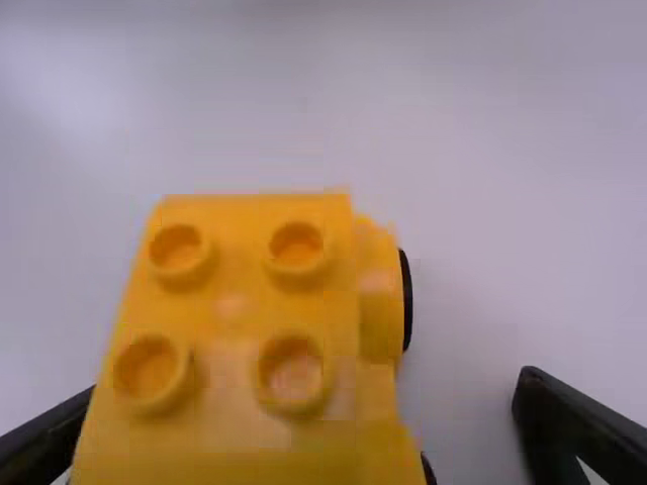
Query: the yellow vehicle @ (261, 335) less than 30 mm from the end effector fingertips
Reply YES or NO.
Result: NO.
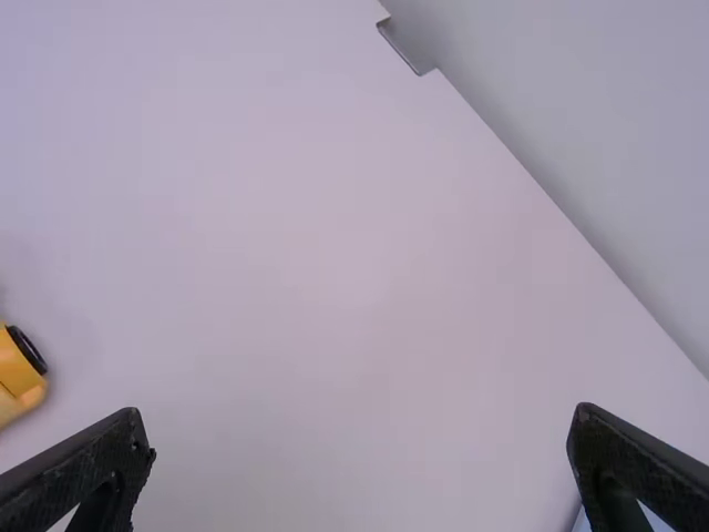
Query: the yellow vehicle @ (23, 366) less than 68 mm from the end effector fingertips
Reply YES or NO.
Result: NO.
